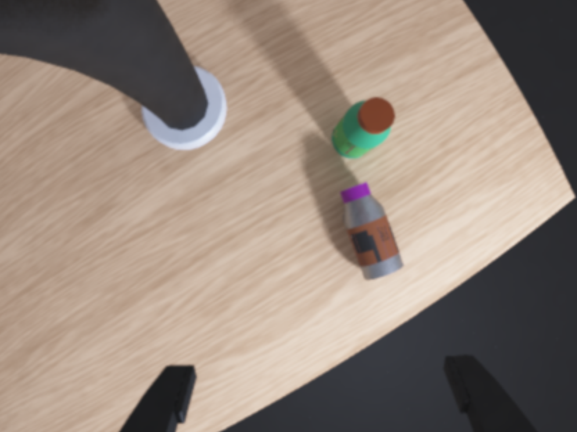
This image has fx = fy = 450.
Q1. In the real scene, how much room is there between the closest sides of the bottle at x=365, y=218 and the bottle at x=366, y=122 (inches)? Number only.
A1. 1.1

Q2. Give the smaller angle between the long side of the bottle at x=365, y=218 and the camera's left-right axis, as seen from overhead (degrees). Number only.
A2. 69

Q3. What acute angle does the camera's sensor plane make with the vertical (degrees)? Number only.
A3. 87

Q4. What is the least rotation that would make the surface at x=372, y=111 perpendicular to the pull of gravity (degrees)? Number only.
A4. 0

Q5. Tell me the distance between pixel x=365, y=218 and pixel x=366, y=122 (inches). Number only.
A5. 4.2

